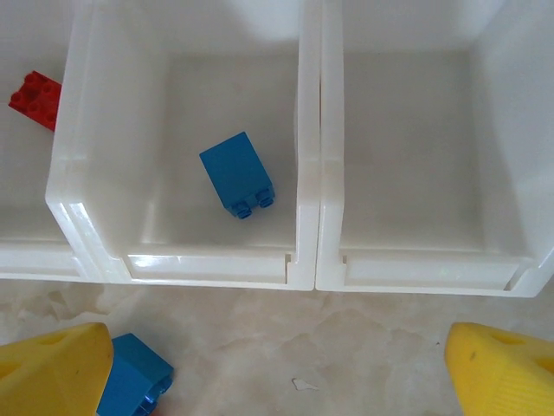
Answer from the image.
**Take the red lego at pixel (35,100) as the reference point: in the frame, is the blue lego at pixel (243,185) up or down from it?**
Down

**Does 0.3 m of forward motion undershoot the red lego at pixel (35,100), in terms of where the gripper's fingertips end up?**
No

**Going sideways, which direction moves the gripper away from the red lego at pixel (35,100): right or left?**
Right

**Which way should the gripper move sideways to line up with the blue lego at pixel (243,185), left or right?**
Left

